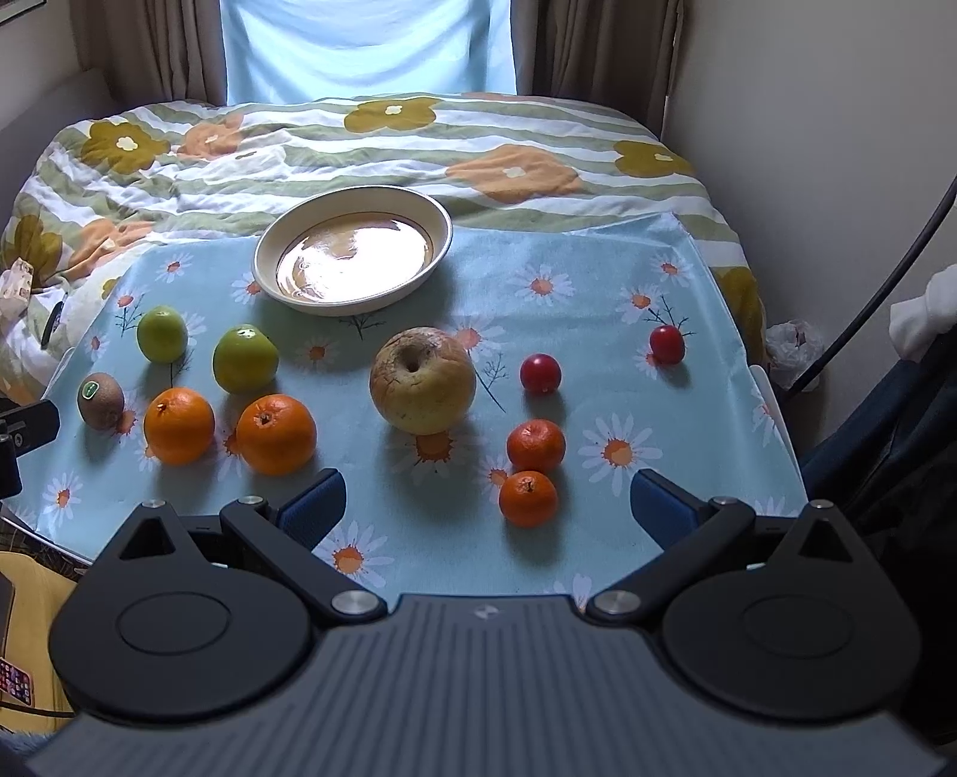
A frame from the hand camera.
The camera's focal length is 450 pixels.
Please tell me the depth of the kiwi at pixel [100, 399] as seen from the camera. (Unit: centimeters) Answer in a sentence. The range from the camera to the kiwi at pixel [100, 399] is 28.2 centimeters.
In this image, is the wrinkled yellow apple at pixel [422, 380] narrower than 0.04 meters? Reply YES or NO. NO
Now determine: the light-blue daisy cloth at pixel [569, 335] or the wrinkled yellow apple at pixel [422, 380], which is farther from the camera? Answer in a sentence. Of the two, the light-blue daisy cloth at pixel [569, 335] and the wrinkled yellow apple at pixel [422, 380], the farther is the light-blue daisy cloth.
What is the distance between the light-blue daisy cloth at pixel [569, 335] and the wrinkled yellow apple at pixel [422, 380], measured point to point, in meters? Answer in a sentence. Measured in 3D, the distance from the light-blue daisy cloth at pixel [569, 335] to the wrinkled yellow apple at pixel [422, 380] is 0.159 meters.
